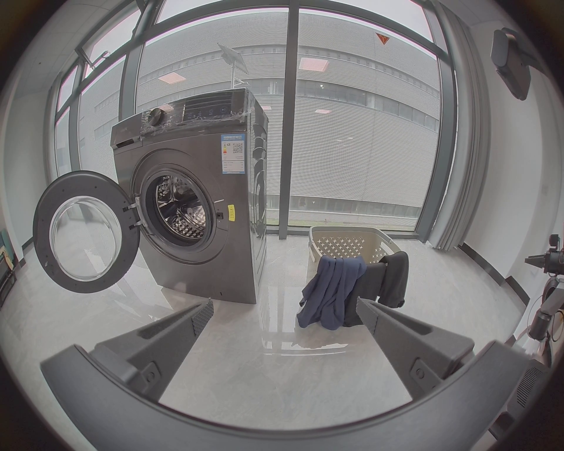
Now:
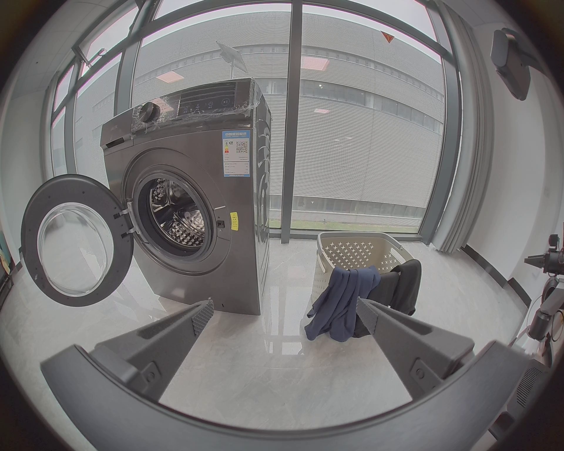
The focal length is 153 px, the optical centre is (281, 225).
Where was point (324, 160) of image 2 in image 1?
[320, 159]
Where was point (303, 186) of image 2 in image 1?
[303, 186]
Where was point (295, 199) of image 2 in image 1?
[296, 198]
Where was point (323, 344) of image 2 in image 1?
[315, 332]
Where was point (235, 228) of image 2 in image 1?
[232, 219]
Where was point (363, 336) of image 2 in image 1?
[353, 326]
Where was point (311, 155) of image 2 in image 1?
[311, 155]
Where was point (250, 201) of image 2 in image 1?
[245, 196]
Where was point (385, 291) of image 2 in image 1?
[372, 281]
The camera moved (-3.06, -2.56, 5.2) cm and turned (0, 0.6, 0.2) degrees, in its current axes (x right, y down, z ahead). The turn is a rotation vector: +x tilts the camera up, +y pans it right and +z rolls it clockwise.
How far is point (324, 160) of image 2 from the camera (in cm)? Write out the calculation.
Same point in image 1: (320, 159)
Lens distortion: small
With the camera's turn undone = (320, 159) rotated by (0, -0.6, -0.2) degrees = (318, 159)
Disparity in x = 318 - 324 = -6 px, too small to triangulate
Depth ~ 106.9 cm
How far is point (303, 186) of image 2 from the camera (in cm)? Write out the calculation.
Same point in image 1: (303, 186)
Lens distortion: small
With the camera's turn undone = (303, 186) rotated by (0, -0.6, -0.2) degrees = (301, 186)
Disparity in x = 301 - 303 = -2 px, too small to triangulate
Depth ~ 116.3 cm
